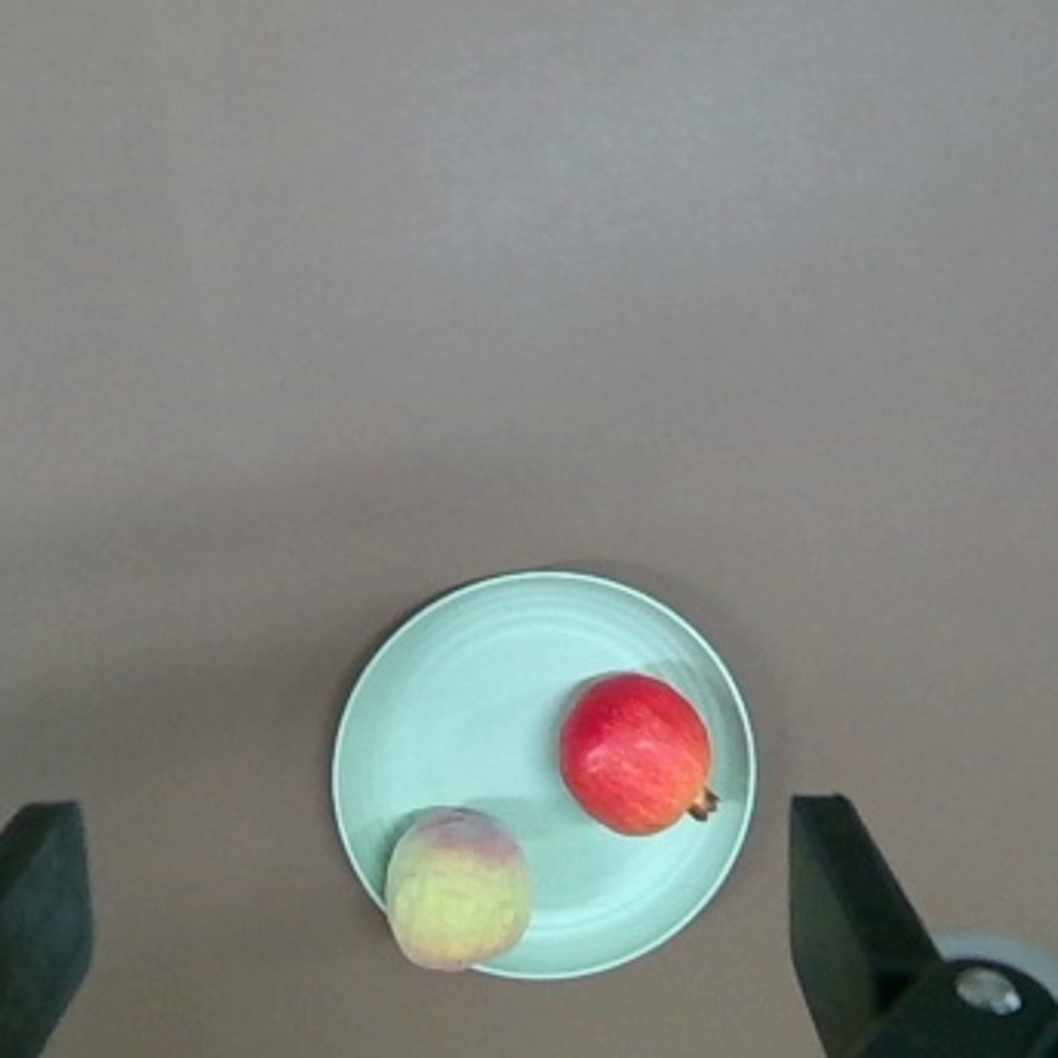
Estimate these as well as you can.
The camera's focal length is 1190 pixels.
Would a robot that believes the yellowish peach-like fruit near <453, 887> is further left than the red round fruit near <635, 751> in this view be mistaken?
no
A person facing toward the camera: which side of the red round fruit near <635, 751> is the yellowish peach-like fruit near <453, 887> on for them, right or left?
right
